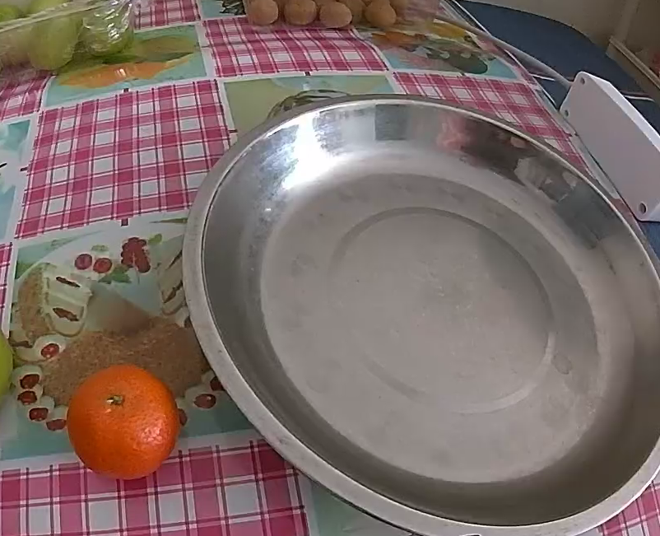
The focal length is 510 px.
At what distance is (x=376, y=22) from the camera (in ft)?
1.323

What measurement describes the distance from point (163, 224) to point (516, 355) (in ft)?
0.584

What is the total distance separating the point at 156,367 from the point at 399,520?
11.4 centimetres

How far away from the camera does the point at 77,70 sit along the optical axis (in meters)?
0.332

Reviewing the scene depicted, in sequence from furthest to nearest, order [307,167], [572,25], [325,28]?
1. [572,25]
2. [325,28]
3. [307,167]

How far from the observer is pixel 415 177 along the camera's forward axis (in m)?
0.278

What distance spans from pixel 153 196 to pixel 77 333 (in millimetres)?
87

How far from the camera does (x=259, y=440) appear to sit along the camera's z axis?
17.9 cm

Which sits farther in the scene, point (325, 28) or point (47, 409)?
point (325, 28)

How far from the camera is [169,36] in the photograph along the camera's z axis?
1.239 ft

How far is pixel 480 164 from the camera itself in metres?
0.283

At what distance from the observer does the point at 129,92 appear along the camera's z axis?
310 mm

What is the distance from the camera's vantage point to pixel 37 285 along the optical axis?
210 mm

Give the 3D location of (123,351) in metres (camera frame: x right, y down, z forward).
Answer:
(-0.085, 0.033, 0.194)

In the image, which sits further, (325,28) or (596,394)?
(325,28)

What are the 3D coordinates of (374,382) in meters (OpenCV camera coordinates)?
(0.018, 0.045, 0.199)

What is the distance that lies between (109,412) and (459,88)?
32.6cm

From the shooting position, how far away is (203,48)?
1.171ft

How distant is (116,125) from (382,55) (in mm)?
202

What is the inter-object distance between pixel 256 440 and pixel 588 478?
13.4cm

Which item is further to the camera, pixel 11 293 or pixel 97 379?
pixel 11 293

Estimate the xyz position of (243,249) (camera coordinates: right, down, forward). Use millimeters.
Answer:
(-38, -9, 220)

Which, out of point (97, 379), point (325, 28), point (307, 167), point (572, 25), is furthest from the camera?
point (572, 25)
